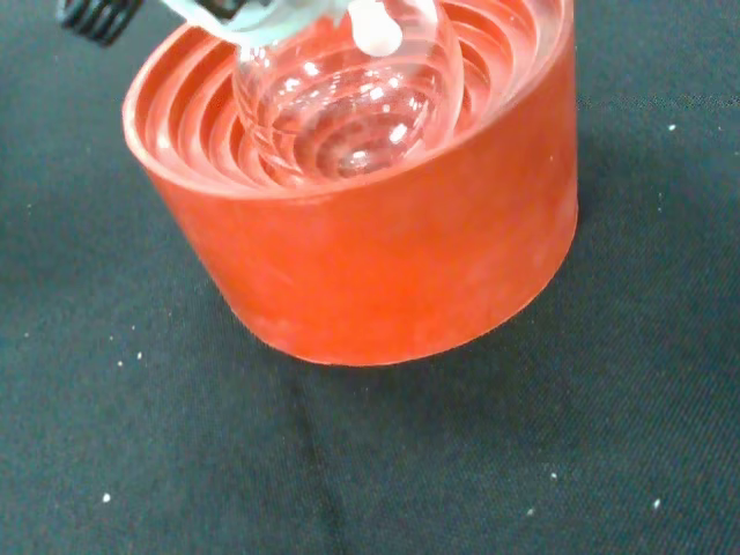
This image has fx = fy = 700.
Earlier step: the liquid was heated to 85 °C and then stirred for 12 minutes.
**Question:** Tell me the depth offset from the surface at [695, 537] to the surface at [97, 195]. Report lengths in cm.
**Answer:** That's about 11 cm.

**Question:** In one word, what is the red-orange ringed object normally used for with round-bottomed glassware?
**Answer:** Support

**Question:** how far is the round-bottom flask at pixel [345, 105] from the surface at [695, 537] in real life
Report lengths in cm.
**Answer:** 10 cm or so.

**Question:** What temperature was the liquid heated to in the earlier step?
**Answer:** The liquid was heated to 85 °C.

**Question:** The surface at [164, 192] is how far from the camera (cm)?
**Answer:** Its depth is about 14 cm.

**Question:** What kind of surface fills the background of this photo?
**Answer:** It is a dark, black-looking fabric surface dotted with small white specks.

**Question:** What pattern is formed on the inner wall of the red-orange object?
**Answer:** Concentric stepped rings

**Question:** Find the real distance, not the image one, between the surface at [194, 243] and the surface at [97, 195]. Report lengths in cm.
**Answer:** Around 9 cm.

